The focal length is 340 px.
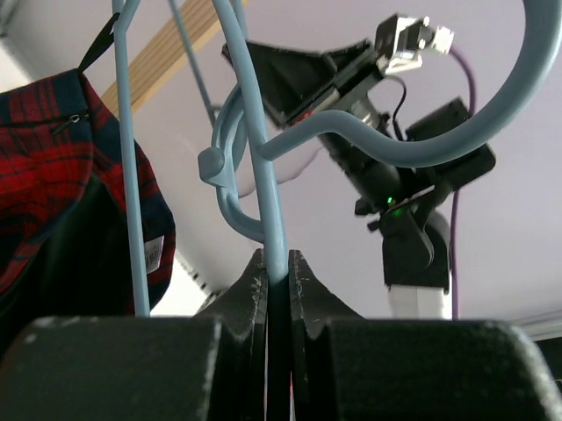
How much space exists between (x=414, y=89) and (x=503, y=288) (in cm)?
41.3

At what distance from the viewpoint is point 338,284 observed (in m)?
0.745

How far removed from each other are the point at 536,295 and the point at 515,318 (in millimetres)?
66

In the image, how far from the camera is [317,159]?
633 millimetres

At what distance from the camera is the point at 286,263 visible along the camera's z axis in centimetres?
11.2

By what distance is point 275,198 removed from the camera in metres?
0.113

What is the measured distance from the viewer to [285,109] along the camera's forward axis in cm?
29.8

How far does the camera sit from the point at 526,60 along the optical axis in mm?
75

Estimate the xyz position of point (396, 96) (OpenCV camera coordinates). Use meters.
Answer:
(0.185, -0.184, 0.558)

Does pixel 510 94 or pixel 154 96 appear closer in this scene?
pixel 510 94

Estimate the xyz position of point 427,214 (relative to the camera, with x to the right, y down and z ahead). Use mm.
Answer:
(137, 5, 325)

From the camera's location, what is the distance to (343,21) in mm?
530

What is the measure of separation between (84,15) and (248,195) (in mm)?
458

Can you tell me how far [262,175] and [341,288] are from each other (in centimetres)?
67.4

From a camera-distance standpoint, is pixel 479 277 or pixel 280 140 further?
pixel 479 277

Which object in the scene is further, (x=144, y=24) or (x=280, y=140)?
(x=144, y=24)

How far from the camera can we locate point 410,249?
0.335 metres
